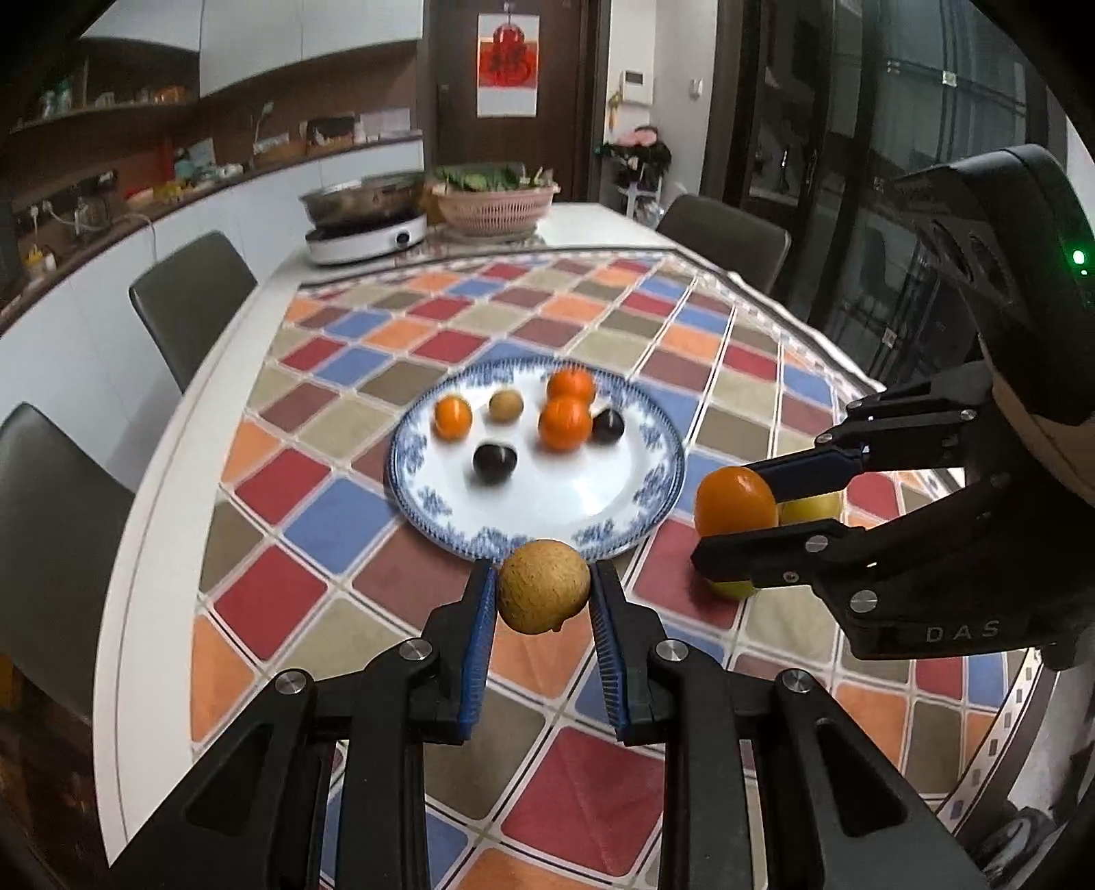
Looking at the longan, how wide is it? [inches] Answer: Roughly 1.0 inches.
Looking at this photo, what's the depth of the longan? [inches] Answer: I'd say 4.2 inches.
